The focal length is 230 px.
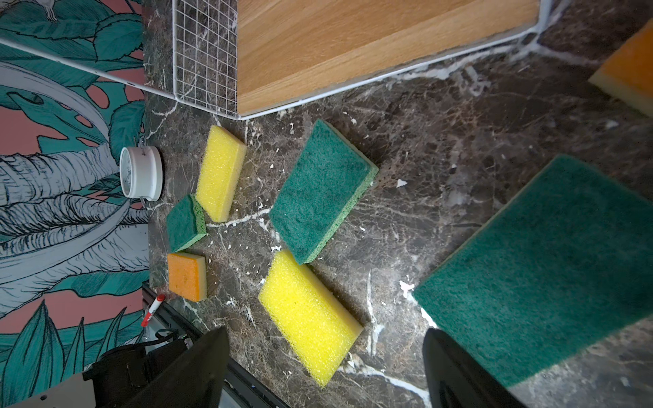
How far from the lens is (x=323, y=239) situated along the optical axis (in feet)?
0.733

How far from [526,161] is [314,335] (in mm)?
210

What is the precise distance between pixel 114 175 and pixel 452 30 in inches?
29.10

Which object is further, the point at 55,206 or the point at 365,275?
the point at 55,206

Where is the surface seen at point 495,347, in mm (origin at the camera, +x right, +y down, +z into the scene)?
(102, 75, 135)

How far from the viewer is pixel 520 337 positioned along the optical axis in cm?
12.8

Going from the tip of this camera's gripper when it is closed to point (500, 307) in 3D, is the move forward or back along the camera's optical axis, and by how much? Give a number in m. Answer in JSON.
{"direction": "forward", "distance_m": 0.039}

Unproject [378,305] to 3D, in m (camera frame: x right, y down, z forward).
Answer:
(0.049, 0.078, 0.204)

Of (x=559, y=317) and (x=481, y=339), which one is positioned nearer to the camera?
(x=559, y=317)

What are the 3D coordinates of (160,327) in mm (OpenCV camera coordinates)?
(-392, 260, 548)

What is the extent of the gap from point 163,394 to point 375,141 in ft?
0.633

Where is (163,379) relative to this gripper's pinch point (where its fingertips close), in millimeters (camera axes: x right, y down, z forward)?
(-46, -5, -28)

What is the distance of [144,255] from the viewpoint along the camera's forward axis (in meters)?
0.630

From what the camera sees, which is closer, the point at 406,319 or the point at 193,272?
the point at 406,319

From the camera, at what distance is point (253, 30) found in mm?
272

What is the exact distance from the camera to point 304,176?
224 millimetres

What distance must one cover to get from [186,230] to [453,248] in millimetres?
401

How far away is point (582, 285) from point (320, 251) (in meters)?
0.185

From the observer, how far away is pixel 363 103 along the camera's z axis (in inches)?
8.04

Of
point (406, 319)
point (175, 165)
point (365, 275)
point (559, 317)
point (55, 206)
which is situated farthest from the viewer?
point (55, 206)

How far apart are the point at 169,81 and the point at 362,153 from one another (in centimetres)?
48.0

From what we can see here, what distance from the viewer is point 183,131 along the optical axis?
0.437m

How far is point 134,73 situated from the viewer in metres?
0.592

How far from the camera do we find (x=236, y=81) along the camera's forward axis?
0.978 feet

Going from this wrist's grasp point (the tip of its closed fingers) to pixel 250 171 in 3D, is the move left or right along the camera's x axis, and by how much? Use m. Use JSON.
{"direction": "left", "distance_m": 0.098}

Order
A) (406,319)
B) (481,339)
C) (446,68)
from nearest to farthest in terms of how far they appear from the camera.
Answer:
1. (481,339)
2. (446,68)
3. (406,319)

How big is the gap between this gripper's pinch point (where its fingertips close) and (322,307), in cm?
12.6
